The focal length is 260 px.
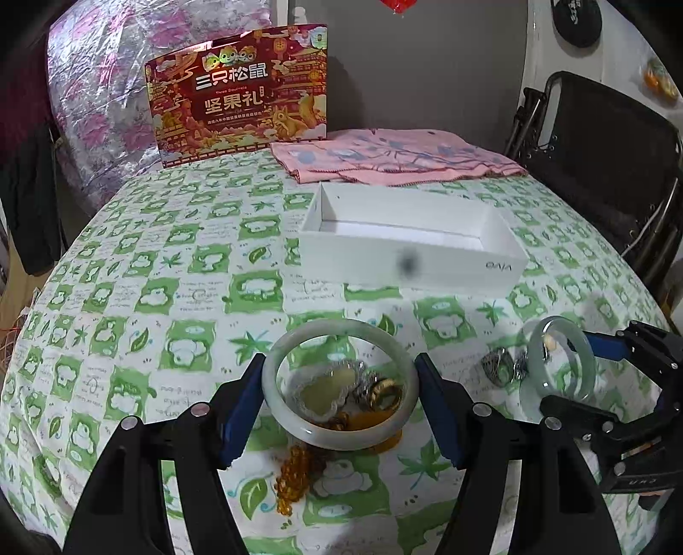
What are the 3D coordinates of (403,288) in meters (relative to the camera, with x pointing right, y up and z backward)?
(0.049, 0.002, -0.209)

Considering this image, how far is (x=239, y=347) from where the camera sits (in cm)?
16.4

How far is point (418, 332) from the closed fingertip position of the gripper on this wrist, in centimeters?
7.4

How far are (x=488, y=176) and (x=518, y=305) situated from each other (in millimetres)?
367

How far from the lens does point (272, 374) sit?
4.09 inches

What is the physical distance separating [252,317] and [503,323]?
7.76 inches

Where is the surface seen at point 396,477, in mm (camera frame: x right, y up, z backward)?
(28, -98, -111)

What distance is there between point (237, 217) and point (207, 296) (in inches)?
4.84

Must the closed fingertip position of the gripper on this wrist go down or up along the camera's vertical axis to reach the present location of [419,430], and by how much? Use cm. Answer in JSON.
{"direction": "down", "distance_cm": 4.5}

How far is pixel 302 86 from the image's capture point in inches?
15.94

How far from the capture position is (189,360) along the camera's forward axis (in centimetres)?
15.3

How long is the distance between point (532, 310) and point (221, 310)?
26.6 centimetres

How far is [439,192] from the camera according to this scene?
1.127 ft

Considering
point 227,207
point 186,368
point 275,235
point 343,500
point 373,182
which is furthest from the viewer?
point 373,182

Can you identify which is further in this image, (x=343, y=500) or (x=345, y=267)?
(x=345, y=267)

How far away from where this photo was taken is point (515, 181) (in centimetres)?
44.3

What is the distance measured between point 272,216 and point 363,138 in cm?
35.9

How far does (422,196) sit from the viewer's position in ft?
0.780

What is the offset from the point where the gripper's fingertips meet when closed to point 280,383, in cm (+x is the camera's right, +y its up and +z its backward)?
(-3.7, -2.1, -1.8)

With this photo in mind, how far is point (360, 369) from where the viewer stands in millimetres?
157

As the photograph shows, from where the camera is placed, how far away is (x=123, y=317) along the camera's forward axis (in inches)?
6.74

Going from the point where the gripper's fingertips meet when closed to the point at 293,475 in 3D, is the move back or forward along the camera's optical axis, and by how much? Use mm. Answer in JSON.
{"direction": "back", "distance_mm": 25}

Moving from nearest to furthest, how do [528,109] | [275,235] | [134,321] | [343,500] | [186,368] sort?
[343,500] < [186,368] < [134,321] < [275,235] < [528,109]

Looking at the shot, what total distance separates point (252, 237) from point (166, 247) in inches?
4.08

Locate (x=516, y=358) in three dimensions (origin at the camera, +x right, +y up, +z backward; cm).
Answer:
(13.1, -5.1, -16.2)

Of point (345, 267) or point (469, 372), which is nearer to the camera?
point (469, 372)

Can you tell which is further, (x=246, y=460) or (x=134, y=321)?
(x=134, y=321)
